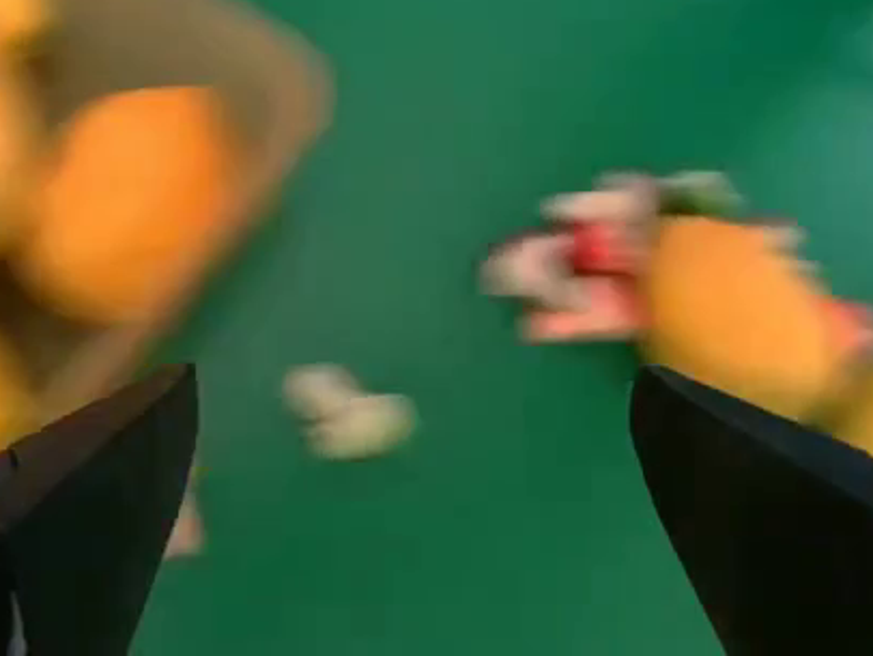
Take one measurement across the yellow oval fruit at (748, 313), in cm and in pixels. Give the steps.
True size ≈ 6.8 cm
Edges: (647, 270), (841, 352)
Size in the image = √((841 − 647)² + (352 − 270)²) = 211 px
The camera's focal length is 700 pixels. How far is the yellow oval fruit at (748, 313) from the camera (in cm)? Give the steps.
Depth = focal length × true size ÷ size in the image = 700 × 6.8 ÷ 211 = 22.6 cm
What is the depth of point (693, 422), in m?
0.091
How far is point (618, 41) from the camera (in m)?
0.306
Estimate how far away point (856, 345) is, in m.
0.261
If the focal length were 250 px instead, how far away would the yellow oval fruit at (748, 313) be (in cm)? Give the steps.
Depth = focal length × true size ÷ size in the image = 250 × 6.8 ÷ 211 = 8.1 cm
